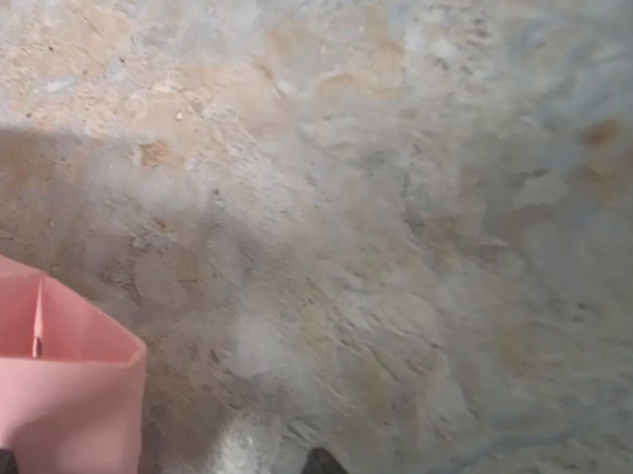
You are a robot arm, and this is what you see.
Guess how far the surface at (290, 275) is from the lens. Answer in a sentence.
In this image, the depth of the surface at (290, 275) is roughly 12.0 cm.
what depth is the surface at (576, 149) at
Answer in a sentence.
Judging by eye, the surface at (576, 149) is 11.0 cm from the camera.
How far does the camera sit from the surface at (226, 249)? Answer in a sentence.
The distance between the camera and the surface at (226, 249) comes out to 12.2 cm.
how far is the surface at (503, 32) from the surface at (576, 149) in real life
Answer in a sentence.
The distance from the surface at (576, 149) to the surface at (503, 32) is 2.5 cm.
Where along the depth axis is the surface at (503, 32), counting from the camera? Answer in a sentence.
The estimated depth of the surface at (503, 32) from the camera is 11.1 cm.
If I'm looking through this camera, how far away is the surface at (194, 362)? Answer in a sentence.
Seen from the camera, the surface at (194, 362) lies at a depth of 12.5 cm.
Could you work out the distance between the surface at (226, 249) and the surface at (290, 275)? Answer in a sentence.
The segment joining the surface at (226, 249) and the surface at (290, 275) has a length of 1.7 cm.
